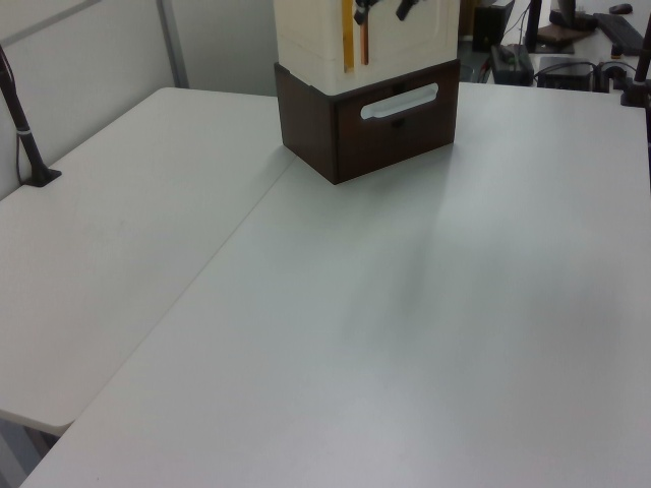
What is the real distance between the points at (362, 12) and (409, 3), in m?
0.096
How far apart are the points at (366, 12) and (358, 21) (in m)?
0.026
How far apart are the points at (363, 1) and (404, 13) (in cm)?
11.7
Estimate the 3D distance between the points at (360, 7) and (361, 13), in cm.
1.0
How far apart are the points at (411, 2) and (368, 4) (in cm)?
9.7
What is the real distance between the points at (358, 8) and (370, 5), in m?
0.024
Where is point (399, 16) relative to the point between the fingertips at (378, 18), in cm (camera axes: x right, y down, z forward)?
3.8, -1.0, 1.9
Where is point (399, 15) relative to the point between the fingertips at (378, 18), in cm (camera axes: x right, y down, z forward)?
3.8, -1.2, 1.8
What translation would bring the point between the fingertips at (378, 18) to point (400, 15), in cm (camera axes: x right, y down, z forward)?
3.9, -1.1, 1.6
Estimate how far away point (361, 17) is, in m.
1.045
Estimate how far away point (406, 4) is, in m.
1.079
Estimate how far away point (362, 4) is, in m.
1.005
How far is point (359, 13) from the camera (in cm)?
103.6
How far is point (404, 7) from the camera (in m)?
1.085
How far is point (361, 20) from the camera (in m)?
1.047
